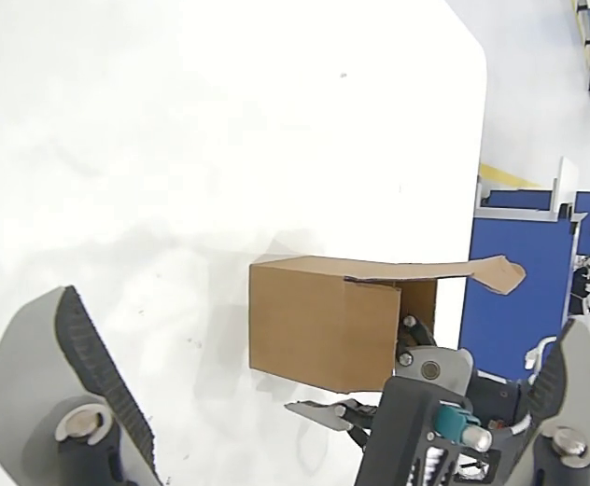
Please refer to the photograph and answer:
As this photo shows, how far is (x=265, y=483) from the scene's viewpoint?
361mm

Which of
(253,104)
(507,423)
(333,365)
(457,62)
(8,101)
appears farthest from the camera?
(457,62)

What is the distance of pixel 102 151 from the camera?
0.236m

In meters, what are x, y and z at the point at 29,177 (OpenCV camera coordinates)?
(-0.117, -0.029, 0.209)

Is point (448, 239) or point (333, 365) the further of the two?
point (448, 239)

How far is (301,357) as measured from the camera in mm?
301

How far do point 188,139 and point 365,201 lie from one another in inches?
8.92

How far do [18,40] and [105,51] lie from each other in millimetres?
40

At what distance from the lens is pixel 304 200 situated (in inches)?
14.83

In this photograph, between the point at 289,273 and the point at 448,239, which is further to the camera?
the point at 448,239

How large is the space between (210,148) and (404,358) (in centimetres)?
18.3

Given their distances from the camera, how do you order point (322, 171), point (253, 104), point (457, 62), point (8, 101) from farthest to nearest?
1. point (457, 62)
2. point (322, 171)
3. point (253, 104)
4. point (8, 101)

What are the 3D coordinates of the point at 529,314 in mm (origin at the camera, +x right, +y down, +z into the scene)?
(642, 191, 1158)

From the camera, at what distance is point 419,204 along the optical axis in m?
0.569

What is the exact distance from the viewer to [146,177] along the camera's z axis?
257 millimetres

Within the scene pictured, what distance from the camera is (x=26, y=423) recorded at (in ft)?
0.253

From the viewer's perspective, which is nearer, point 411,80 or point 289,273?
point 289,273

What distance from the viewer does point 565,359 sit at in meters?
0.094

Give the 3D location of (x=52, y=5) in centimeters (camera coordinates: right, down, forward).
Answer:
(-10.6, -10.4, 21.4)

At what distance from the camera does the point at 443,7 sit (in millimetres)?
570

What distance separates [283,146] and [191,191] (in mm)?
94

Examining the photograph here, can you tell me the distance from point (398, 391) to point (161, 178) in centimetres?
17.5

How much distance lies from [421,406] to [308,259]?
0.188 m
